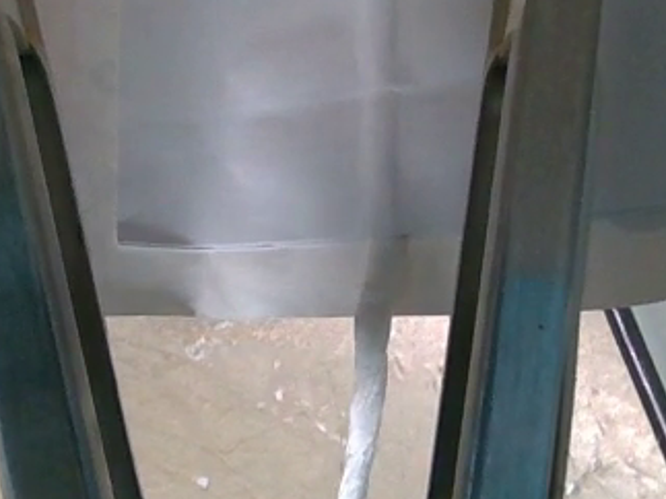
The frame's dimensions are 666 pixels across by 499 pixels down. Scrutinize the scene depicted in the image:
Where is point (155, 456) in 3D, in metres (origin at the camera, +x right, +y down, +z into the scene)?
(-0.060, 0.070, 0.270)

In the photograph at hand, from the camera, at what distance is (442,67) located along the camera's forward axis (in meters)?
0.191

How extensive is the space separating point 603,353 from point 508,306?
12.6 centimetres

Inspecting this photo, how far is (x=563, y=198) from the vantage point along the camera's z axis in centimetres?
8.2

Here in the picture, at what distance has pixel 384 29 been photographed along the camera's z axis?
0.634 ft

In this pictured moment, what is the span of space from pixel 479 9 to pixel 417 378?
9.5 centimetres

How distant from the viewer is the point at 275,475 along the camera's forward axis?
25.0 centimetres

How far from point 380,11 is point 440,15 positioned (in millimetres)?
14

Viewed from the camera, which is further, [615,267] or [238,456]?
[238,456]

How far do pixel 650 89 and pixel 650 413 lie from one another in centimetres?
7.2

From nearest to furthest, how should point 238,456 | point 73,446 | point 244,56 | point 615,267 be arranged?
point 73,446 < point 615,267 < point 244,56 < point 238,456

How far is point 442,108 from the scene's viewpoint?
7.69 inches

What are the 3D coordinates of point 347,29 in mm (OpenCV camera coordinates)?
(3, -53, 197)

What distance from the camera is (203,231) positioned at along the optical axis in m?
0.234

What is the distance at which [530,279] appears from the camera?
0.264 ft

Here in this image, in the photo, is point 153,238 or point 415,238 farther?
point 153,238

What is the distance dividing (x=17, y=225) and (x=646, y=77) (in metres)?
0.142

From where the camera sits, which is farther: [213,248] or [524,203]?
[213,248]

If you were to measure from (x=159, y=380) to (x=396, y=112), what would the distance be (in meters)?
0.119

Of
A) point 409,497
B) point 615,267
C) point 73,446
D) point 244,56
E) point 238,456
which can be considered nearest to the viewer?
point 73,446

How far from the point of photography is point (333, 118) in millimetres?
207

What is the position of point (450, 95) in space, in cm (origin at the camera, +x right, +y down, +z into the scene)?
(2.8, -3.6, 19.4)

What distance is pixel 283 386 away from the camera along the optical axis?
9.35 inches
